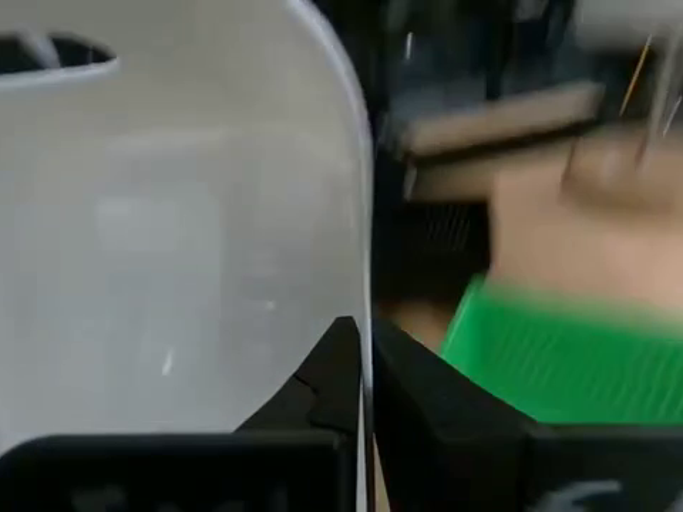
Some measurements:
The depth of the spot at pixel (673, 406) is 283 millimetres.
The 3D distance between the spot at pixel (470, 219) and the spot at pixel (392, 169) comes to 180 millimetres.
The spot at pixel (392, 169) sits 582 millimetres from the camera.
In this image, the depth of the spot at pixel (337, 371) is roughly 75 millimetres.
